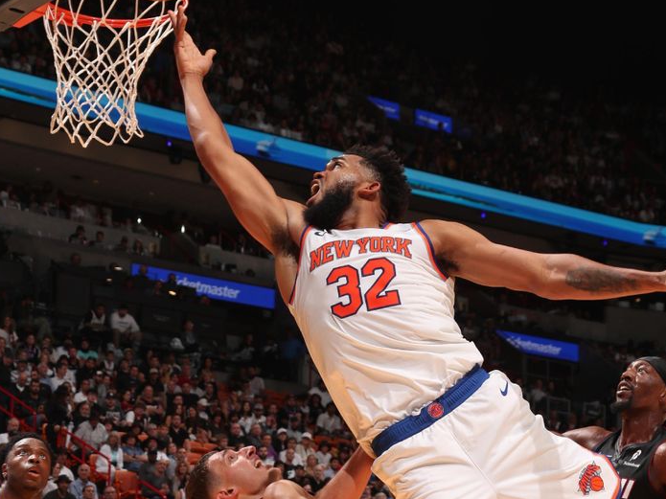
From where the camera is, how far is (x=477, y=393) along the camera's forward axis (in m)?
3.05

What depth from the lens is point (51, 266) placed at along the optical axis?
1672cm

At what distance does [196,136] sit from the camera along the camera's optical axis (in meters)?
3.49

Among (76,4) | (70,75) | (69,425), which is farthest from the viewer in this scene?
(69,425)

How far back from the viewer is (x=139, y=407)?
1221 cm

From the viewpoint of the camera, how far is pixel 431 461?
9.68 ft

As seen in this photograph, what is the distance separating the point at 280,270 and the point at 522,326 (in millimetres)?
19502

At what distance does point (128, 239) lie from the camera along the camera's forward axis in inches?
777

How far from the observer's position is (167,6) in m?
10.7

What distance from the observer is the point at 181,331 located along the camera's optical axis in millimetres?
17256

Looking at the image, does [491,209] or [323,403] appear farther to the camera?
[491,209]

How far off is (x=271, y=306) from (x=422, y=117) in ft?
22.5

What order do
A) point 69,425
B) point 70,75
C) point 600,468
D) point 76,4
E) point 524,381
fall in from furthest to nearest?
point 524,381 → point 69,425 → point 76,4 → point 70,75 → point 600,468

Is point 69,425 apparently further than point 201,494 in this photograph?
Yes

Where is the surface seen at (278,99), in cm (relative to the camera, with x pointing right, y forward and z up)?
(-114, 2168, 313)

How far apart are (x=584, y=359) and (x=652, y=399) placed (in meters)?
18.4

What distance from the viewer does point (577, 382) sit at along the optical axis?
22210mm

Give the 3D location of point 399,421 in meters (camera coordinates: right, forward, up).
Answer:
(0.19, 3.02, -0.50)

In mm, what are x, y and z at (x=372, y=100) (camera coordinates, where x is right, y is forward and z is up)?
(901, 23844, 3426)

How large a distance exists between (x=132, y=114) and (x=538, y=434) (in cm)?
352

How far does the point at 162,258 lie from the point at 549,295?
1718cm

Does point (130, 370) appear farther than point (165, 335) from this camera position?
No

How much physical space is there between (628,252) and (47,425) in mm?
17574
